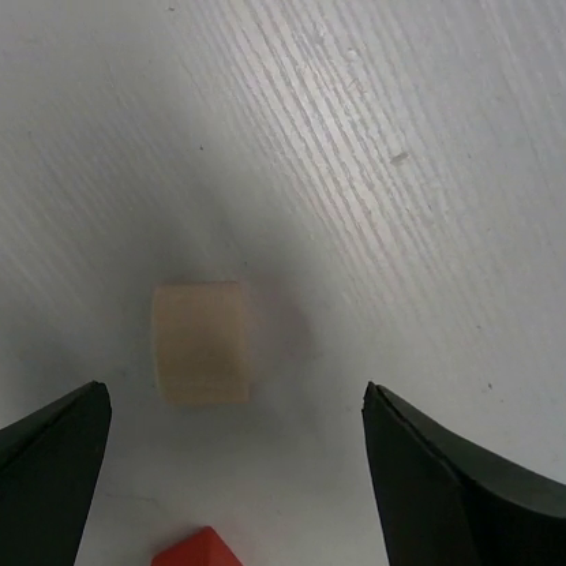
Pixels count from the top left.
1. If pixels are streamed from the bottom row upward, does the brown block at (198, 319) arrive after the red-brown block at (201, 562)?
Yes
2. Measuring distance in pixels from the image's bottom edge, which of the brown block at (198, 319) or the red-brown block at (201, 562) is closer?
The red-brown block
